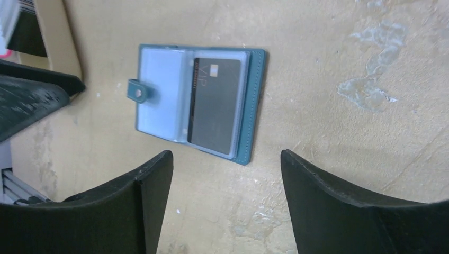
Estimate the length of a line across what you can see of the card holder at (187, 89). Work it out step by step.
True size ~ 9.9 cm
Opposite edges: (185, 144), (200, 47)
Size in pixels = sqrt((200 - 185)**2 + (144 - 47)**2) = 98 px
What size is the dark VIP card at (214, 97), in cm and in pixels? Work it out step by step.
True size ~ 8.5 cm
Opposite edges: (210, 149), (218, 59)
Size in pixels = sqrt((218 - 210)**2 + (149 - 59)**2) = 90 px
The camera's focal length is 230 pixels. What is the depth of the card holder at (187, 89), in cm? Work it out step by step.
Depth = focal length * true size / size in pixels = 230 * 9.9 / 98 = 23.2 cm
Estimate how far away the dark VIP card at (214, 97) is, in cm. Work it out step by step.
Depth = focal length * true size / size in pixels = 230 * 8.5 / 90 = 21.7 cm
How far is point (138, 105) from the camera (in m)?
0.273
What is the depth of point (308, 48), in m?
0.177
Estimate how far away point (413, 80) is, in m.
0.146
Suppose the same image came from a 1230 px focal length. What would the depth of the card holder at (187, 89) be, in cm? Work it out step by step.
Depth = focal length * true size / size in pixels = 1230 * 9.9 / 98 = 124.3 cm
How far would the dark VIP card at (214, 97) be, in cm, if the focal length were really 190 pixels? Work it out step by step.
Depth = focal length * true size / size in pixels = 190 * 8.5 / 90 = 17.9 cm
